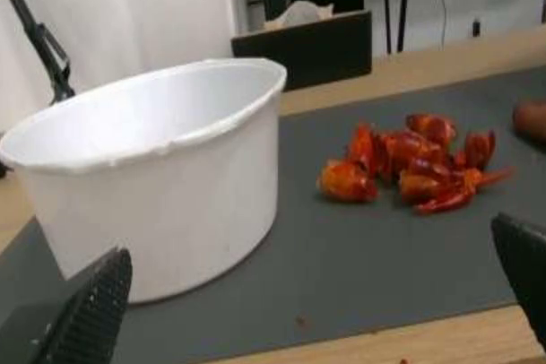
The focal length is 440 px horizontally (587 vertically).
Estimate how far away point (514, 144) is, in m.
0.431
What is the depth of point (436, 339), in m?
0.252
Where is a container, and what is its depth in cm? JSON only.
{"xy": [155, 168], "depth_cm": 27.0}
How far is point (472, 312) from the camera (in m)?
0.263
